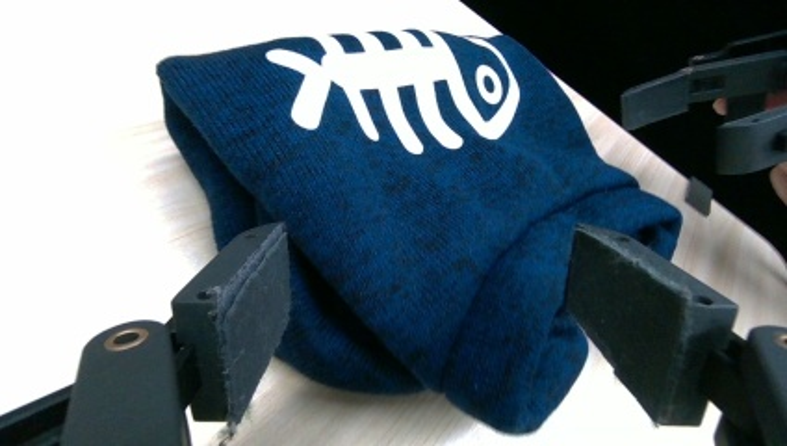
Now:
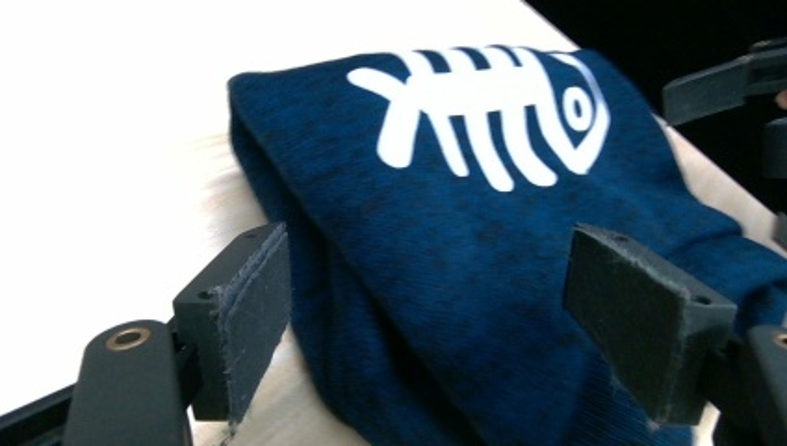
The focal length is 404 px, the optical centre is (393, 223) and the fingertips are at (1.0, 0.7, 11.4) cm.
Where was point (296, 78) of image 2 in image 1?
[218, 58]
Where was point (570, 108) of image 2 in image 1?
[482, 84]
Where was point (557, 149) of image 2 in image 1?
[470, 119]
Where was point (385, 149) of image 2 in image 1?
[297, 115]
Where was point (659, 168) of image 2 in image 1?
[568, 135]
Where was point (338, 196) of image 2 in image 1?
[254, 153]
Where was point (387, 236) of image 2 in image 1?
[297, 184]
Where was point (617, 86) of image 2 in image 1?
[527, 65]
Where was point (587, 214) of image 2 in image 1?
[491, 170]
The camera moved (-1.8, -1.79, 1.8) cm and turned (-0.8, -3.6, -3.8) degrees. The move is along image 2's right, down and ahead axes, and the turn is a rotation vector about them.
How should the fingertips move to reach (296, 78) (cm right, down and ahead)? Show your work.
In image 1: (218, 58)
Lens distortion: small
Corrected for the turn = (218, 58) rotated by (0.8, 3.6, 3.8) degrees = (258, 45)
Shift in x = 258 - 296 = -38 px
Pixels from centre = 258 - 393 = -135 px
Depth = (focal length * move right - pixels from centre * move ahead) / shift = (404 * (-1.8) - (-135) * 1.8) / (-38) = (-727.2 - (-243)) / (-38) = -484.2 / (-38) = 12.7 cm
Right of the camera = (x - centre x) * depth / focal length = (296 - 393) * 12.7 / 404 = -3.0 cm
Down from the camera = (y - centre y) * depth / focal length = (78 - 223) * 12.7 / 404 = -4.6 cm
From the fingertips = (right, down, depth) - fingertips = (-3.0, -4.6, 12.7) - (1.0, 0.7, 11.4) = (-4.0, -5.3, 1.3) cm
Is that point where the fingertips would close? no
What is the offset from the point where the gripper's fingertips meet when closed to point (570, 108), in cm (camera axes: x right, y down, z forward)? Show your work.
In image 1: (482, 84)
Lens distortion: small
Corrected for the turn = (482, 84) rotated by (0.8, 3.6, 3.8) degrees = (519, 82)
Shift in x = 519 - 570 = -51 px
Pixels from centre = 519 - 393 = 126 px
Depth = (focal length * move right - pixels from centre * move ahead) / shift = (404 * (-1.8) - 126 * 1.8) / (-51) = (-727.2 - 226.8) / (-51) = -954 / (-51) = 18.7 cm
Right of the camera = (x - centre x) * depth / focal length = (570 - 393) * 18.7 / 404 = 8.2 cm
Down from the camera = (y - centre y) * depth / focal length = (108 - 223) * 18.7 / 404 = -5.3 cm
From the fingertips = (right, down, depth) - fingertips = (8.2, -5.3, 18.7) - (1.0, 0.7, 11.4) = (7.2, -6.0, 7.3) cm
Is that point where the fingertips would close? no
